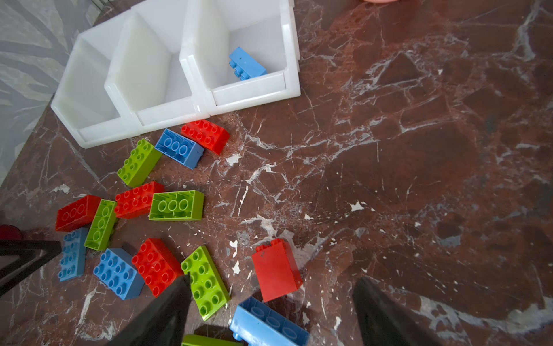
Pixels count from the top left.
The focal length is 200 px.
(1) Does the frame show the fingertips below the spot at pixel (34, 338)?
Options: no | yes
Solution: no
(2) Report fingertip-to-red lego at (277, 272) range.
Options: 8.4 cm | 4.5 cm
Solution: 8.4 cm
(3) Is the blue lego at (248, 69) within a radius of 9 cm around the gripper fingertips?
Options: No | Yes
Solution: No
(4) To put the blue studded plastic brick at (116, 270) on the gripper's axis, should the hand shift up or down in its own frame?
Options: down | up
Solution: down
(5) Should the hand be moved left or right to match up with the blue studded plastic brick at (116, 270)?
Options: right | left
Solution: left
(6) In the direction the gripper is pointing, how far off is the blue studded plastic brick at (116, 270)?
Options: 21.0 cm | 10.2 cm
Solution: 10.2 cm
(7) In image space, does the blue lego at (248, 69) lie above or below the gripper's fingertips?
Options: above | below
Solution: above
